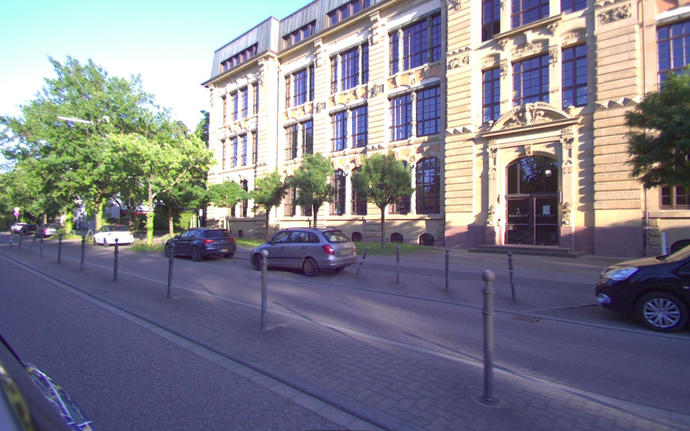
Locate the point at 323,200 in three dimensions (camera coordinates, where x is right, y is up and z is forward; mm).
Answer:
(-963, 756, 21062)

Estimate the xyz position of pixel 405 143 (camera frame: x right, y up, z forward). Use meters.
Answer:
(4.37, 4.58, 23.72)

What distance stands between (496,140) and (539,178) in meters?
16.8

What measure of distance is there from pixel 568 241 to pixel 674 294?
40.9ft

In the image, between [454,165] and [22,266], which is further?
[454,165]

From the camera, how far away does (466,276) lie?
1048cm

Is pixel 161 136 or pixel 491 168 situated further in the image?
pixel 161 136

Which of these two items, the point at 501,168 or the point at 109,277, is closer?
the point at 109,277

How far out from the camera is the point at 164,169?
2422 centimetres

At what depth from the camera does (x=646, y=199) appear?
1560 cm

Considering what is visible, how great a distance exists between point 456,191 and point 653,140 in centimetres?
1060

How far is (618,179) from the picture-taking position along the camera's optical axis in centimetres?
1587

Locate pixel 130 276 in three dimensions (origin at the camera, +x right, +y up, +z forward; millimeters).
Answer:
(-5640, -1642, 9697)

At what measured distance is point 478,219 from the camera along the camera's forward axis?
788 inches

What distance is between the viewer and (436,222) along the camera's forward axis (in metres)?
22.0

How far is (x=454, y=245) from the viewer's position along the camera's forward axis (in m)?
20.7

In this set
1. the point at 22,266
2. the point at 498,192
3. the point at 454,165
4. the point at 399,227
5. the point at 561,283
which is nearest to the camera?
the point at 561,283

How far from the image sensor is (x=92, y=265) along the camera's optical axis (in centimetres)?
1252

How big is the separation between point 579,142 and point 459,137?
5899mm

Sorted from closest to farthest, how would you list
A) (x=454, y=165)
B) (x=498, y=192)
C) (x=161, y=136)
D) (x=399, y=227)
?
(x=498, y=192)
(x=454, y=165)
(x=399, y=227)
(x=161, y=136)

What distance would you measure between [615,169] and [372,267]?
12.1 metres

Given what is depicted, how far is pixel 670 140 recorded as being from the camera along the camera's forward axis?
402 inches

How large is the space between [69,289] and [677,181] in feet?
53.1
